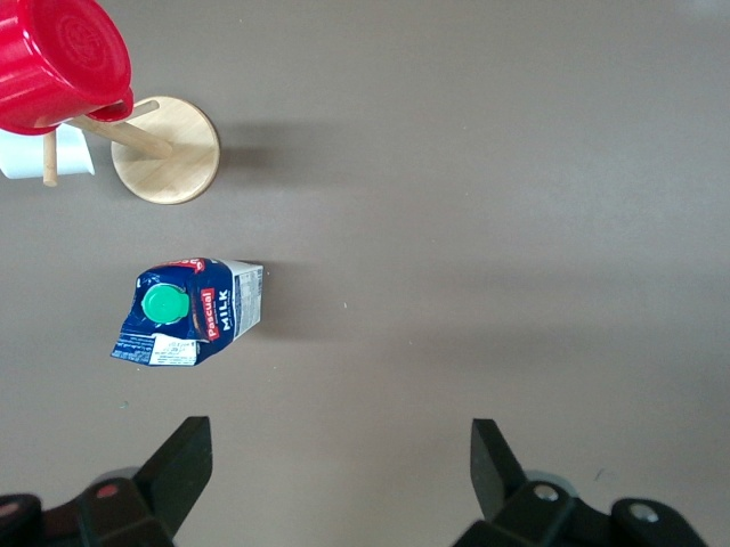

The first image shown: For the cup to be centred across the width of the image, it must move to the right.
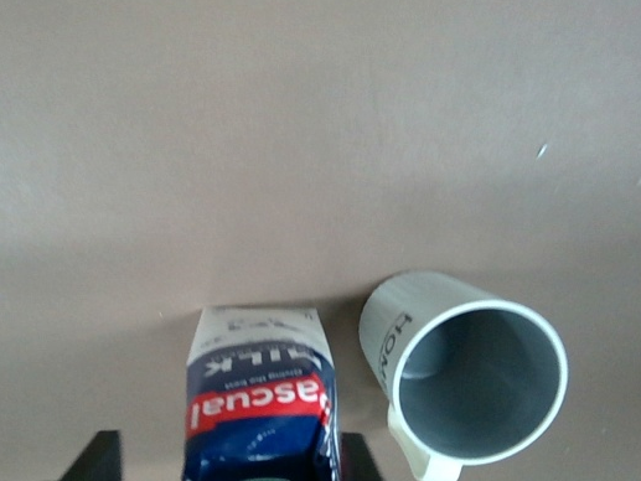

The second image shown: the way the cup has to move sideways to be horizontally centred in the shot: left.
